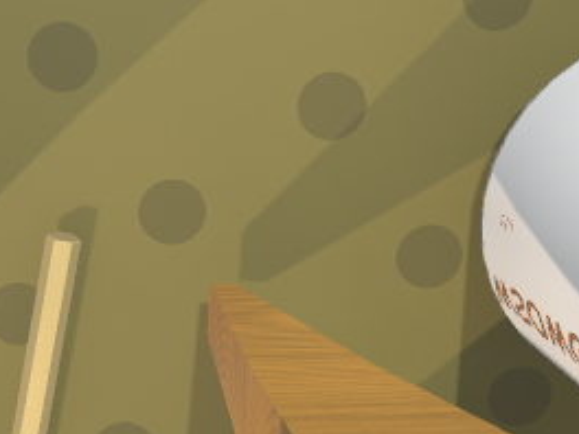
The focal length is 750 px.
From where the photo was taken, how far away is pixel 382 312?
0.168 m

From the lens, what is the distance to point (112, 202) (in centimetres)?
14.8

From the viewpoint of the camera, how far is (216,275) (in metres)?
0.157

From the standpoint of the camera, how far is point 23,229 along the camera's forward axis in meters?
0.145
